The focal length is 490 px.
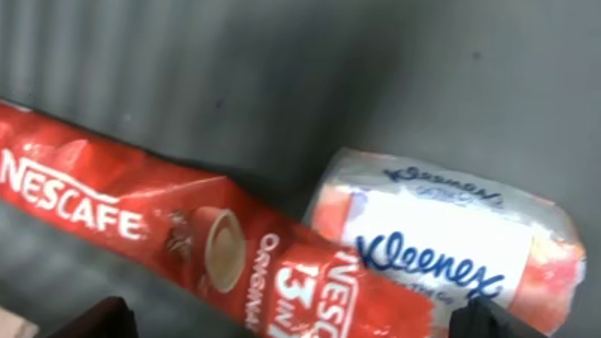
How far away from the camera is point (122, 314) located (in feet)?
0.311

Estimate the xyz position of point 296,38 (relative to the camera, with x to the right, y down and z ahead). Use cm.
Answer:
(-0.1, -3.1, 11.5)

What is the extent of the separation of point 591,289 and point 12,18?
16.6 cm

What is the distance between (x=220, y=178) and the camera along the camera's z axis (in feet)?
0.402

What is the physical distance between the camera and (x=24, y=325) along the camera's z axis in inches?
5.63

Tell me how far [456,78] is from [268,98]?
0.148ft

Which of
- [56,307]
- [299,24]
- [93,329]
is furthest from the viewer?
[56,307]

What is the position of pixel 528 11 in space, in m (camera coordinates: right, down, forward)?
(0.049, -0.034, 0.102)

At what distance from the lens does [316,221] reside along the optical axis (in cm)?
10.1

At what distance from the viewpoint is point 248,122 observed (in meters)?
0.125

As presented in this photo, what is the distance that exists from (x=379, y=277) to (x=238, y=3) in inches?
2.77

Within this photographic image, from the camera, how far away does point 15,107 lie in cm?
13.6

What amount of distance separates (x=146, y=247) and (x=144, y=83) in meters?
0.042

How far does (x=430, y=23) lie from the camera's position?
0.107 meters

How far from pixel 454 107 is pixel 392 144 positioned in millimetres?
17

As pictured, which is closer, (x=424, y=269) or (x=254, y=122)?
(x=424, y=269)

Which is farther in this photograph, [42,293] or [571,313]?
[42,293]

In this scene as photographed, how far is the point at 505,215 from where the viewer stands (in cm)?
9.6

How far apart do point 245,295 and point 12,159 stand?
76mm

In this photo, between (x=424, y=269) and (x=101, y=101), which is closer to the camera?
(x=424, y=269)

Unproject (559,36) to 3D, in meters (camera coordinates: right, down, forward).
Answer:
(0.055, -0.028, 0.103)

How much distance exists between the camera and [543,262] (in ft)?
0.310

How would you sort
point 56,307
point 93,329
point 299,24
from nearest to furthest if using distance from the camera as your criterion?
point 93,329 < point 299,24 < point 56,307
